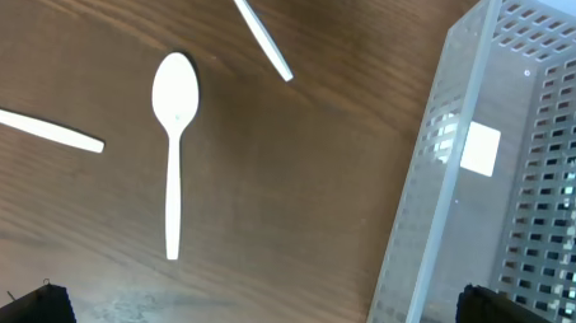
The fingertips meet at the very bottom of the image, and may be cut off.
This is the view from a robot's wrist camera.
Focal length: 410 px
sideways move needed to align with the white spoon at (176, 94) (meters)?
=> Looks like 0.070 meters to the left.
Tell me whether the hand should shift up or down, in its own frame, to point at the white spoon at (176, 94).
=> It's down in the gripper's frame.
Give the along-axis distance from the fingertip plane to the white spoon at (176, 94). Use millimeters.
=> Around 265 millimeters forward.
